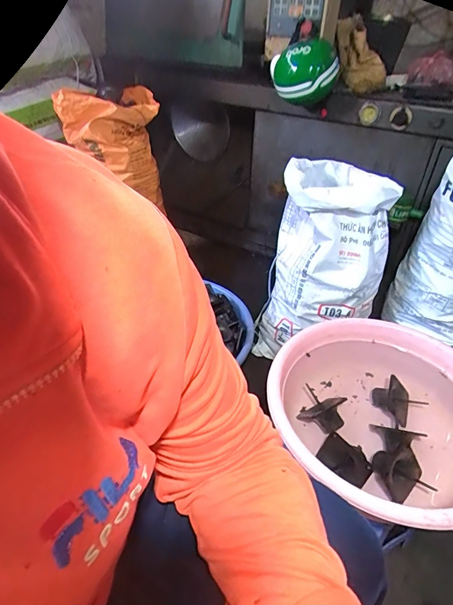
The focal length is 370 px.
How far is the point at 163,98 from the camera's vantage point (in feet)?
7.287

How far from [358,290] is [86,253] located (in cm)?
123.1

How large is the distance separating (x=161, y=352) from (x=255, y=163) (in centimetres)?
204.5

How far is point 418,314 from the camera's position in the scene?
1389mm

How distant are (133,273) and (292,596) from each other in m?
0.224

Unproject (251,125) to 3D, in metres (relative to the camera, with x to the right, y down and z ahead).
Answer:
(0.133, -0.940, 1.976)

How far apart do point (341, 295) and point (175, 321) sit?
1.164 m

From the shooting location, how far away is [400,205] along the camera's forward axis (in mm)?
1492

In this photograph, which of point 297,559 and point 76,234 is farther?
point 297,559

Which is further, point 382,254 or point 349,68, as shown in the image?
point 349,68

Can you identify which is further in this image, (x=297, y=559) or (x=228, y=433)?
(x=228, y=433)

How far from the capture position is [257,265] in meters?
2.196

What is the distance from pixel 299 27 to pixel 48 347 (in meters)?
1.902

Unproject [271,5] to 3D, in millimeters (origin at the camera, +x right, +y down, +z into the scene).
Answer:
(196, -1284, 1611)

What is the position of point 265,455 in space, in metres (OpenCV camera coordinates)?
(0.034, 0.130, 0.316)

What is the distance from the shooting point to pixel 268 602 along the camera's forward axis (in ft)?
0.783

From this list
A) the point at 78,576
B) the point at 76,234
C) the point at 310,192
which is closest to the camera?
the point at 76,234

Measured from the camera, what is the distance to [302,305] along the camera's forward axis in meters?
1.351

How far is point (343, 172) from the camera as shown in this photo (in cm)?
145.3

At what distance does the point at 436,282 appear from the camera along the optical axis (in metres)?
1.284

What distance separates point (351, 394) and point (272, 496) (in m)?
0.567

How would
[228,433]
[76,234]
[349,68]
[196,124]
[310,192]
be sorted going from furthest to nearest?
[196,124]
[349,68]
[310,192]
[228,433]
[76,234]

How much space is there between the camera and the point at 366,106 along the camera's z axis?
160.5 centimetres
